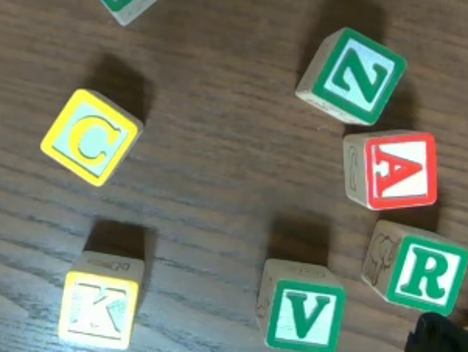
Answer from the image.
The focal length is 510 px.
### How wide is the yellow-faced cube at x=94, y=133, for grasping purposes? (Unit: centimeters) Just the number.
3.1

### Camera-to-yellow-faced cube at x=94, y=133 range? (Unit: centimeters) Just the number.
20.1

